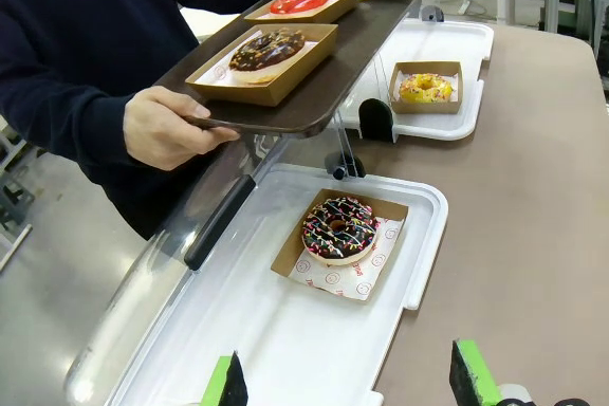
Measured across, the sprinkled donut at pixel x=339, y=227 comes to 0.090 m.
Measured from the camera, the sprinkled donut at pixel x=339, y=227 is 0.469 m away.
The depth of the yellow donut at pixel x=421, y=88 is 0.639 m.
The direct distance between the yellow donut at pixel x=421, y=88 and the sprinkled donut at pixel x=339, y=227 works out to 0.341 m.
